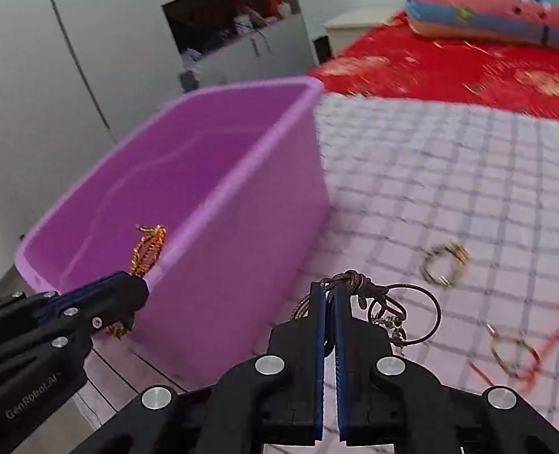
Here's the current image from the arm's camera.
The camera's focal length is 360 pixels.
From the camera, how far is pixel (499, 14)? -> Depth: 0.744 metres.
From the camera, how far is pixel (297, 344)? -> About 0.092 metres from the camera.
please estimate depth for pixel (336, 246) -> 0.441 metres or so.
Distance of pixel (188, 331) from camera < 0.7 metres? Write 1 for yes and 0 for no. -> 1
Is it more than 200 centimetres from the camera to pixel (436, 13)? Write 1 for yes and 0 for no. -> 0
